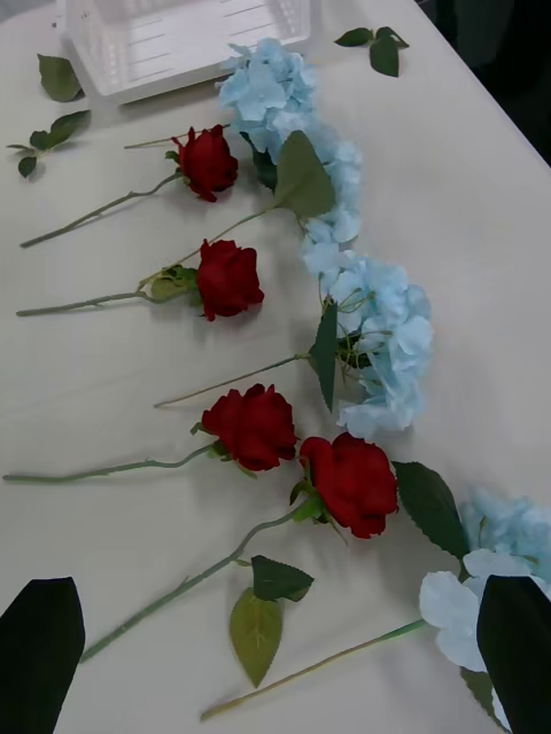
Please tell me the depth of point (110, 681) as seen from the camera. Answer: 371 millimeters.
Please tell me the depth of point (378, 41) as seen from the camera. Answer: 672 millimeters.
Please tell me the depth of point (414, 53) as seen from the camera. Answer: 666 millimeters.
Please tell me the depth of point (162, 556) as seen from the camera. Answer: 408 millimeters.
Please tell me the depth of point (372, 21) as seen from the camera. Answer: 716 millimeters.
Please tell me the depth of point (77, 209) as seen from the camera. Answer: 625 millimeters.
